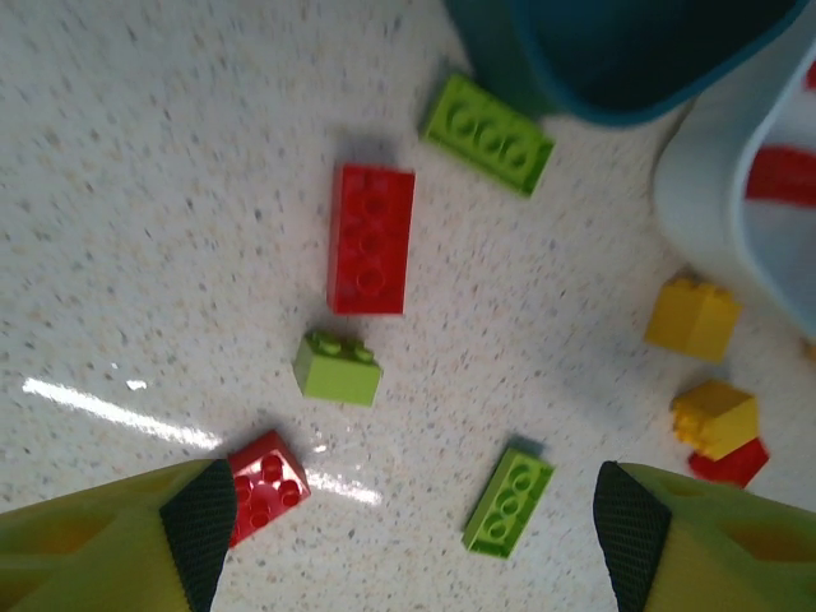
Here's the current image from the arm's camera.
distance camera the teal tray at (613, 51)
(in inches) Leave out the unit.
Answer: 10.1
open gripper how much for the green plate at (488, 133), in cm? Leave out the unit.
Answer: 3.1
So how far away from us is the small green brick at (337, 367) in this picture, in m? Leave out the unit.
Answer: 0.211
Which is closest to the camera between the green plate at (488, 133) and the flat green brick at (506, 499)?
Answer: green plate
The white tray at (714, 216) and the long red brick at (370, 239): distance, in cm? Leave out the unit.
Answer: 17.0
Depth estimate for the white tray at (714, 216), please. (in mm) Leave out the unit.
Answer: 242
